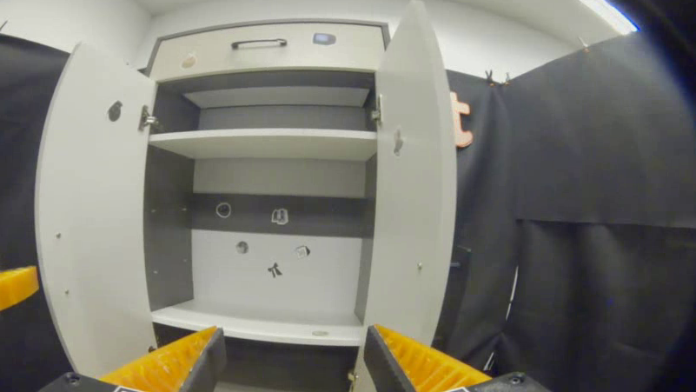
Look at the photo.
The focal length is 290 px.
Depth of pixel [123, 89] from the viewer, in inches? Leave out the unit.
13.8

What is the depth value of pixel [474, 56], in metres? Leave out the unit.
1.179

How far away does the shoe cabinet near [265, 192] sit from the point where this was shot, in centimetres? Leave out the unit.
79.1

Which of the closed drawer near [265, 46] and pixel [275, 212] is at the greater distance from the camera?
pixel [275, 212]

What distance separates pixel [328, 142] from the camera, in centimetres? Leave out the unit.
55.4

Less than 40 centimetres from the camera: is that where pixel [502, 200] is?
No

